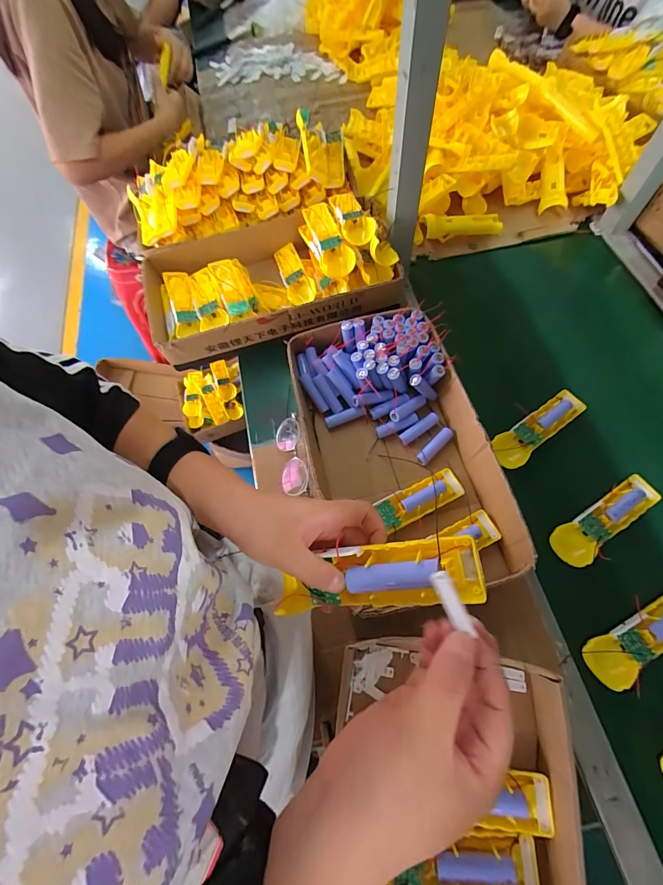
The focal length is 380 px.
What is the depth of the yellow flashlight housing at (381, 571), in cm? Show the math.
Edge pixels: (283, 582), (483, 570)
Actual span: about 14.4 cm
Apparent span = sqrt((483 - 283)^2 + (582 - 570)^2) = 200 px
Distance = focal length * actual span / apparent span = 380 * 14.4 / 200 = 27.4 cm
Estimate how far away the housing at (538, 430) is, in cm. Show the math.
Edge pixels: (497, 460), (583, 402)
Actual span: about 15.3 cm
Apparent span = sqrt((583 - 497)^2 + (460 - 402)^2) = 104 px
Distance = focal length * actual span / apparent span = 380 * 15.3 / 104 = 55.9 cm
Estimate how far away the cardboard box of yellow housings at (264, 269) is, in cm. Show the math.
Edge pixels: (152, 338), (403, 269)
Actual span: about 44.8 cm
Apparent span = sqrt((403 - 152)^2 + (338 - 269)^2) = 260 px
Distance = focal length * actual span / apparent span = 380 * 44.8 / 260 = 65.5 cm
